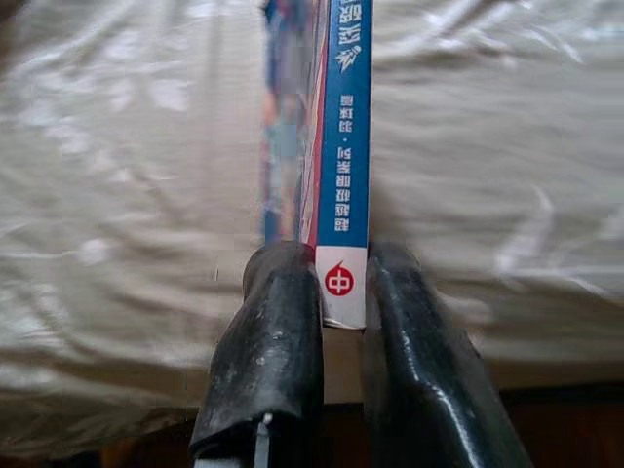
How far away from the viewer does pixel (219, 130) sit?
Answer:
0.334 meters
Please identify which of pixel (34, 51) and pixel (28, 209) is nearest the camera.
Answer:
Pixel (28, 209)
What depth would a depth sensor at the camera report for pixel (26, 61)?
Answer:
0.358 meters
Checking: how far is pixel (536, 228) from my camera right now?
Answer:
0.298 meters
Looking at this photo, what's the depth of pixel (56, 264)?
Answer:
0.298 meters
From the camera, how far is pixel (515, 58)?
Answer:
0.360 meters
how far is it pixel (219, 130) to pixel (28, 209)
Answer:
0.165 meters
